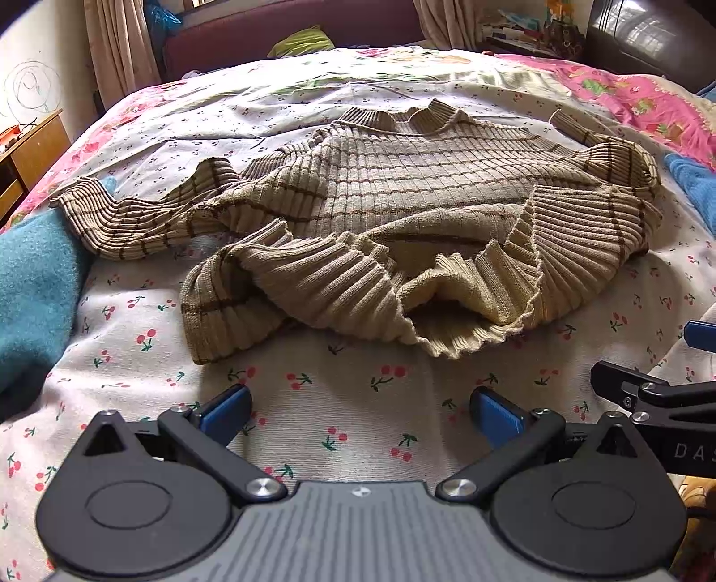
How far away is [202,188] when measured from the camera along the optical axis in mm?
259

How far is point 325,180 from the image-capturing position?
0.279 m

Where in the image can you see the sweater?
(402, 215)

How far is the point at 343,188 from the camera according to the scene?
27.9 centimetres

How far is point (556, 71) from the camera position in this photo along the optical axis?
2.071 feet

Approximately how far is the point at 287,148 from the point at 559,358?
329 mm

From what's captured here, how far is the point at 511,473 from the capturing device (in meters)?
0.064

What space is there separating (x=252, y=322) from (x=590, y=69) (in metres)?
1.124

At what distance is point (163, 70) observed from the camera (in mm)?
1483

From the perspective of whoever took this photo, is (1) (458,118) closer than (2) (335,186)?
No

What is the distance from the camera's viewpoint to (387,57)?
0.740 metres

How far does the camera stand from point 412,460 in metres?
0.137

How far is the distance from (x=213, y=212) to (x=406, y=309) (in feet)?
0.511

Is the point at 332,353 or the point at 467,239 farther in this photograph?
the point at 467,239

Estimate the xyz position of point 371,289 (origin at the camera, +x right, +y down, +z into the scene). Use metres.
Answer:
(0.005, -0.010, 0.161)

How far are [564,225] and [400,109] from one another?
13.41 inches

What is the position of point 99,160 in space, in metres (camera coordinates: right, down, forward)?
(-0.459, -0.263, 0.405)

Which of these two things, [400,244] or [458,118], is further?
[458,118]
